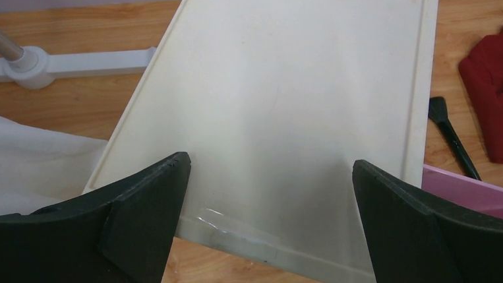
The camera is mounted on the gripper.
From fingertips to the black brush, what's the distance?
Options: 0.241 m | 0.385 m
0.385 m
